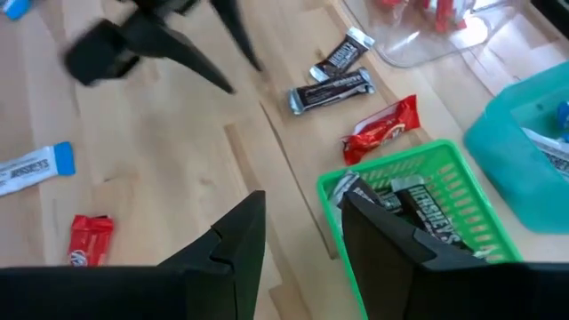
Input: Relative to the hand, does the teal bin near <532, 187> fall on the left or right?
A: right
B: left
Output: A
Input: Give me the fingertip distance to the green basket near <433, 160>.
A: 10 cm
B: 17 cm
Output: B
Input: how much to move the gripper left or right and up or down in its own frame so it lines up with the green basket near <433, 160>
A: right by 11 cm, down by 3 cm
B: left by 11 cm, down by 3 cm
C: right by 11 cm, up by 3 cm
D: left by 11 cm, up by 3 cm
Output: A
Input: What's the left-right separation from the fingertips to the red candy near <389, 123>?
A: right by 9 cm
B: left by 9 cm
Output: A
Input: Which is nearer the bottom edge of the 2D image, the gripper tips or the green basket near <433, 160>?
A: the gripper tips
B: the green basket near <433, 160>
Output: A
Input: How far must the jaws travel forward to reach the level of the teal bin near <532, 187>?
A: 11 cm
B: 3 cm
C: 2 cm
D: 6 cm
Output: A
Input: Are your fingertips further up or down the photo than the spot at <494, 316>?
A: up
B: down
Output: A
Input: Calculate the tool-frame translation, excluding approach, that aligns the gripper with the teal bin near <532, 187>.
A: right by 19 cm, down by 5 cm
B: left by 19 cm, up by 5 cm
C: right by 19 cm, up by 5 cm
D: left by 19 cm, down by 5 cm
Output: A
